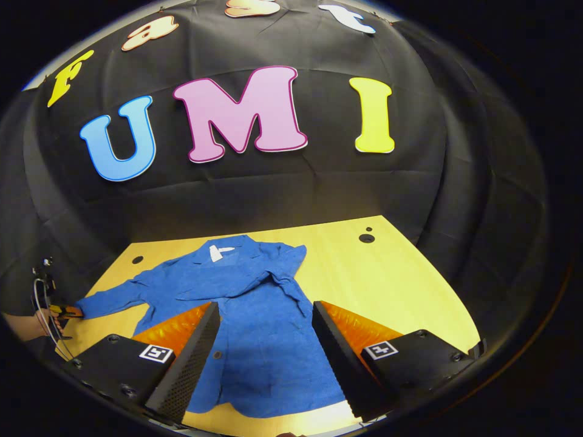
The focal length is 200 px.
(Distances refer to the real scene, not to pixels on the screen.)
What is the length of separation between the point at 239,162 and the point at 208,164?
0.099 metres

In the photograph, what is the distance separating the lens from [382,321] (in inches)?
13.07

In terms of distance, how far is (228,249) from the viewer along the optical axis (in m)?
0.618

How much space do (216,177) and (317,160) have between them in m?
0.328

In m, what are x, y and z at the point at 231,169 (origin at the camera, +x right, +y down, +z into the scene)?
(-0.181, -0.177, 0.566)

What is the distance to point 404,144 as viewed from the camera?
57.8 centimetres

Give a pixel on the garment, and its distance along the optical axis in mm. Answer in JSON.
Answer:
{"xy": [254, 328], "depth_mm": 336}

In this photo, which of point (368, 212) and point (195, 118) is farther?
point (368, 212)

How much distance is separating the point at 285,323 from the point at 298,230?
1.365 feet

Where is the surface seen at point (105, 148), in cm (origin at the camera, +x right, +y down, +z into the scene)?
(-61.9, -29.2, 39.1)

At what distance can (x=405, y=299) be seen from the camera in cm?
37.4

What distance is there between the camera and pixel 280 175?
23.71 inches

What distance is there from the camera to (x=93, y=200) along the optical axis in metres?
0.488

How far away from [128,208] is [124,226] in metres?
0.120

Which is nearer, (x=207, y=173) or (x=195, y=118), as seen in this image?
(x=195, y=118)

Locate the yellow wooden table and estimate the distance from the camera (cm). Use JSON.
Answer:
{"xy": [399, 284], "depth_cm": 42.2}

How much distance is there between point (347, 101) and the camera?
0.481 meters

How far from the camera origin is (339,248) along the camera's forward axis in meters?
0.593

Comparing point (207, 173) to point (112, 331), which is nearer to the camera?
point (112, 331)
